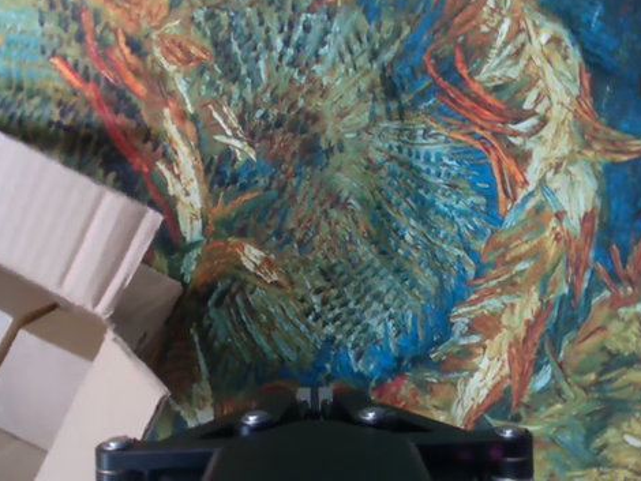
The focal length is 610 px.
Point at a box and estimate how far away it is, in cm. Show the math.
Location: (56, 344)
Opposite edges: (12, 432), (71, 313)
Size in the image = sqrt((71 - 12)**2 + (432 - 313)**2) = 133 px
Actual size ~ 7.6 cm
Depth = focal length * actual size / size in the image = 610 * 7.6 / 133 = 34.9 cm
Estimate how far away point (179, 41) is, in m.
0.412
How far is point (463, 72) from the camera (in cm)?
41.8
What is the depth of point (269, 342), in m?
0.416
